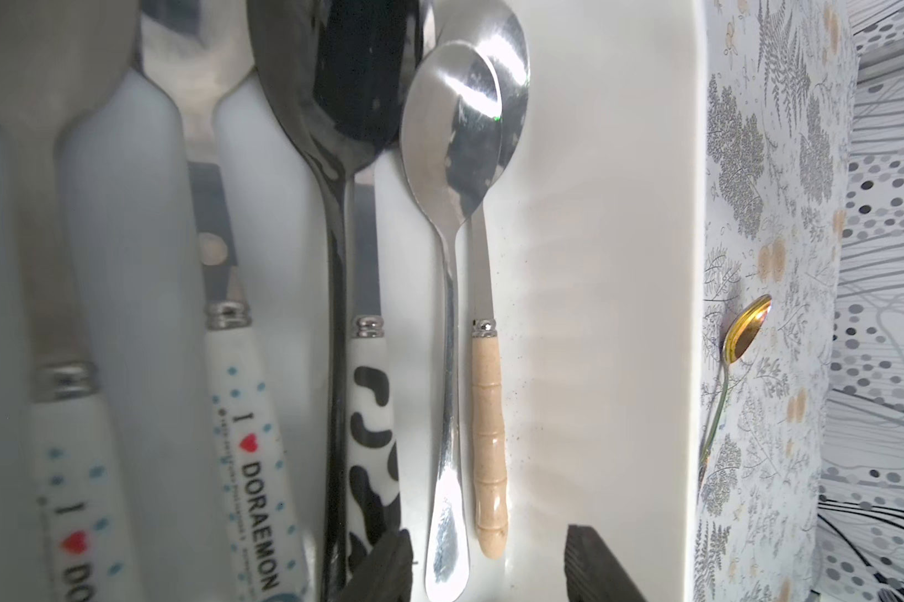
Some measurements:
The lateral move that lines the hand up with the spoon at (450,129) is 1.0 centimeters to the left.
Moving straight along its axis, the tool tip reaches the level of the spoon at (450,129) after 5.9 centimeters.
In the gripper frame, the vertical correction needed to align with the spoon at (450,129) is 8.8 centimeters up.
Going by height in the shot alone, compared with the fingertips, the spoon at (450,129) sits higher.
